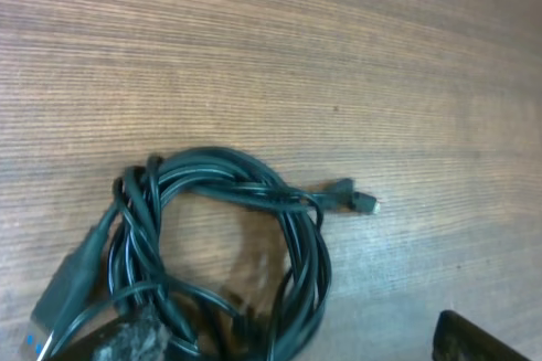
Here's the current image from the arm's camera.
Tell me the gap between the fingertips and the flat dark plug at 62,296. 83 mm
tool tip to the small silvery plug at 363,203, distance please 105 mm
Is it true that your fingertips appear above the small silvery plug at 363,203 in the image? no
